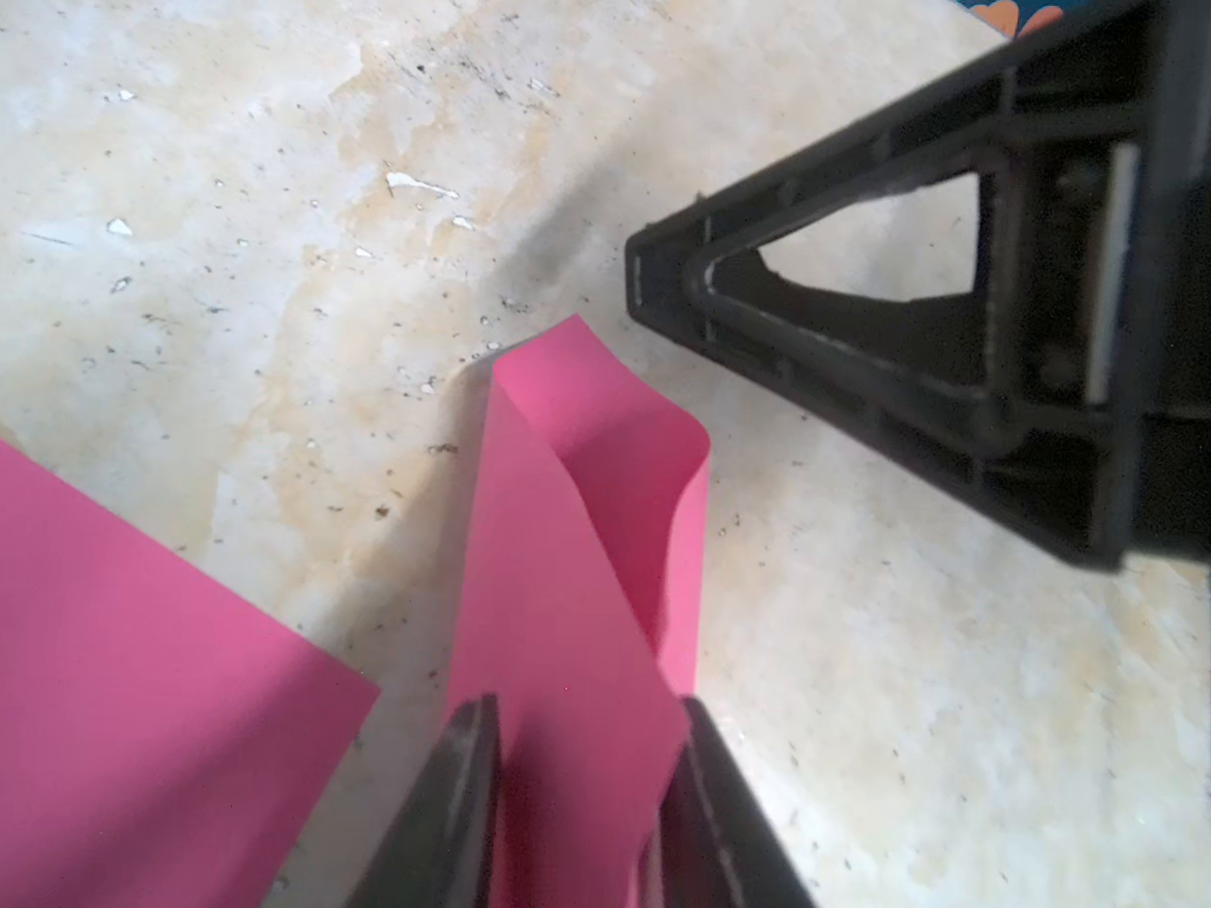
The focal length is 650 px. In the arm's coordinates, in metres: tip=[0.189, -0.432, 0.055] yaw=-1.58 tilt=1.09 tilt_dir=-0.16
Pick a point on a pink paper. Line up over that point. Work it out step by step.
Pink paper: pixel (5, 732)
Spot straight below the gripper: (588, 729)
Error right in the image ≈ -0.091 m
Error up in the image ≈ 0.002 m
Image right, in the arm's axes = (cos(yaw), sin(yaw)) = (cos(-1.58), sin(-1.58)) = (-0.009, -1.000)
Image up, in the arm's axes = (-sin(yaw), cos(yaw)) = (1.000, -0.009)
Move = error right * image right + error up * image up = -0.091 * (-0.009, -1.000) + 0.002 * (1.000, -0.009) = (0.003, 0.091) m
Goal = tip + move = (0.189, -0.432) + (0.003, 0.091) = (0.192, -0.341) m
Distance to move = sqrt(0.003^2 + 0.091^2) = 0.091 m
Lined up to begin with (within 0.02 m)? 0.091 >= 0.02, so no
